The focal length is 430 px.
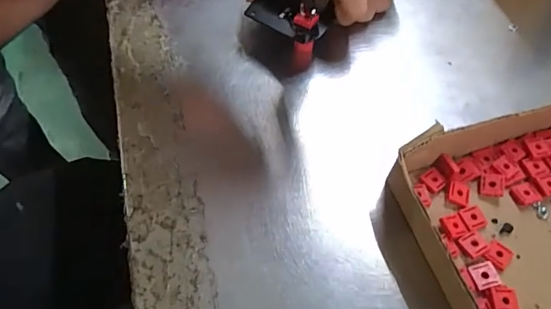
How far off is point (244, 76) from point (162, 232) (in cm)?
12.1

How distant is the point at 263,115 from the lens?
11.44 inches

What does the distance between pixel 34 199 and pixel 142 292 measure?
1.154 feet

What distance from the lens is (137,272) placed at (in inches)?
9.08

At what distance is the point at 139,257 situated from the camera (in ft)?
0.769

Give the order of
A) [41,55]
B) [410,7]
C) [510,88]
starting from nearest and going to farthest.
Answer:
[510,88] → [410,7] → [41,55]

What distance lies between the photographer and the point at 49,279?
1.589ft

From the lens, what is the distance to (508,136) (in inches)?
10.34

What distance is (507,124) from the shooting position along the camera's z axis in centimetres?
25.3

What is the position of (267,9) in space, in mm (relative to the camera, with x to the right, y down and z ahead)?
(-5, -101, 306)

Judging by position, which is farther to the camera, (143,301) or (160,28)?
(160,28)

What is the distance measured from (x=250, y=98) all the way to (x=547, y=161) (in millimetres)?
193

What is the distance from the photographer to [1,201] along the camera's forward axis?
497mm

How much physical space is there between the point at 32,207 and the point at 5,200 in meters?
0.027

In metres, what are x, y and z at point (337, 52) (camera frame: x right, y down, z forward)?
(0.046, -0.076, 0.321)

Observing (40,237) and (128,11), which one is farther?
(40,237)

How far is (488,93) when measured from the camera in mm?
315

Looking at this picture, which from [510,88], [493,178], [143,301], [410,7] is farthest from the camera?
[410,7]

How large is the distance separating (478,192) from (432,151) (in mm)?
39

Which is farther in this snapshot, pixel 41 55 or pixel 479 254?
pixel 41 55

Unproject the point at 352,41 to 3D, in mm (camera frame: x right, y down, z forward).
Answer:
(58, -85, 324)

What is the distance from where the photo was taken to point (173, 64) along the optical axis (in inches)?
12.01

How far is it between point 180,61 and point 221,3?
0.217ft
